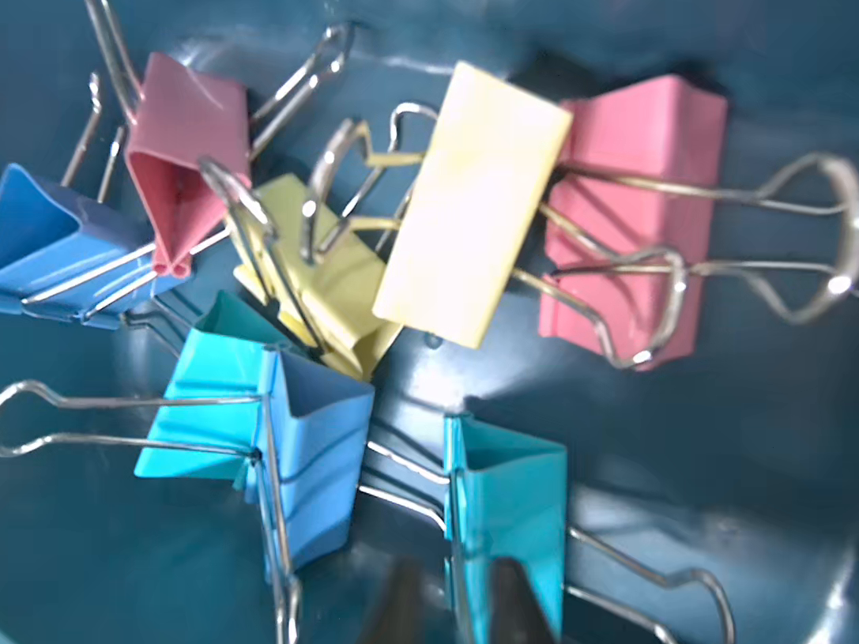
Q: If the pink clip at (191, 112) were knocked straight sideways toward the closer of the photo's left and right edges, which edge would it head for, left or right?
A: left
Q: From the camera's view, does the pink clip at (191, 112) add to the count of things on the gripper's right side?
A: no
